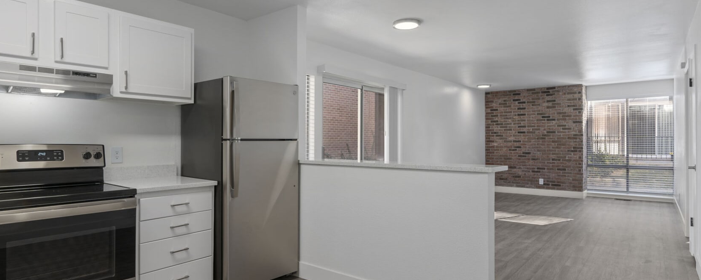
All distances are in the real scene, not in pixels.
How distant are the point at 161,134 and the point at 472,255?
2.36 meters

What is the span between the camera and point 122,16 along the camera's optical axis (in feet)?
8.41

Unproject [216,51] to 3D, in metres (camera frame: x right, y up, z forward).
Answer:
(-1.13, 0.75, 3.44)

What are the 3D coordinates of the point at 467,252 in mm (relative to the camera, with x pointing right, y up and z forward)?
(675, -649, 2388)

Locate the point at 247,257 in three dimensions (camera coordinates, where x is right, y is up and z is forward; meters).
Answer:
(-0.73, -0.84, 2.90)

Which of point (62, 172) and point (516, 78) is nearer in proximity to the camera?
point (62, 172)

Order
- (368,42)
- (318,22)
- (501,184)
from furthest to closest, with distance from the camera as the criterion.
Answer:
1. (501,184)
2. (368,42)
3. (318,22)

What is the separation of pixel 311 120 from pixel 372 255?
2.09m

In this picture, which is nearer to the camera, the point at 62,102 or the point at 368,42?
the point at 62,102

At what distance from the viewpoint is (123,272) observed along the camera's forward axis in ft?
7.66

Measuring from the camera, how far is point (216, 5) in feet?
10.8

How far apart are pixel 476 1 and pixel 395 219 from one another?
70.9 inches

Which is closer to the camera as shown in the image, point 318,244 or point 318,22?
point 318,244

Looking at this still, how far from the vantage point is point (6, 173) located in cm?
225

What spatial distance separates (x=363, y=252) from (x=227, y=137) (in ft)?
4.07

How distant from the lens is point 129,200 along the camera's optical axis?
2347mm

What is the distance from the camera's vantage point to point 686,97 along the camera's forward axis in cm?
435

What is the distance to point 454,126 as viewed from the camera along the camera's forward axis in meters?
7.67

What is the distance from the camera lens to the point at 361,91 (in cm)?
547

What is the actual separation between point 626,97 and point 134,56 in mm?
8117

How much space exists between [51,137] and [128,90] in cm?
55

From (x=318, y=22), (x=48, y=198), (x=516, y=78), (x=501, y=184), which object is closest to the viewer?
(x=48, y=198)

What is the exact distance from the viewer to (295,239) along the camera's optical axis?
10.7ft
